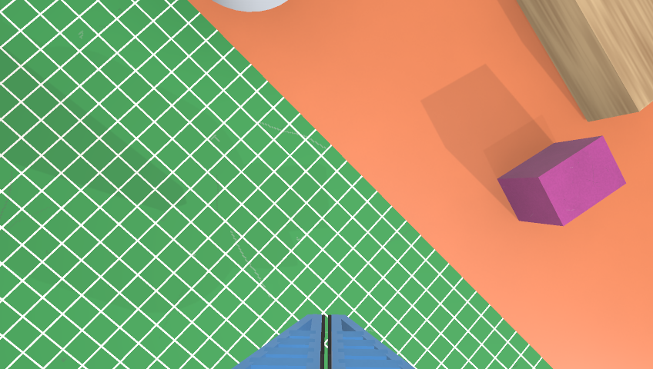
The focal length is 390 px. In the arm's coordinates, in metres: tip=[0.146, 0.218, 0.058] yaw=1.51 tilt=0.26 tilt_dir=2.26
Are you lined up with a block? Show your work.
Block: at (562, 181)
Going straight down, the gripper lands at: (311, 294)
Error right in the image ~ 0.103 m
Error up in the image ~ 0.051 m
Image right, in the arm's axes = (cos(yaw), sin(yaw)) = (cos(1.51), sin(1.51)) = (0.061, 0.998)
Image up, in the arm's axes = (-sin(yaw), cos(yaw)) = (-0.998, 0.061)
Move = error right * image right + error up * image up = 0.103 * (0.061, 0.998) + 0.051 * (-0.998, 0.061) = (-0.045, 0.106) m
Target = tip + move = (0.146, 0.218) + (-0.045, 0.106) = (0.101, 0.324) m
Distance to move = sqrt((-0.045)**2 + 0.106**2) = 0.115 m
Lined up (within 0.02 m)? 0.115 >= 0.02, so no
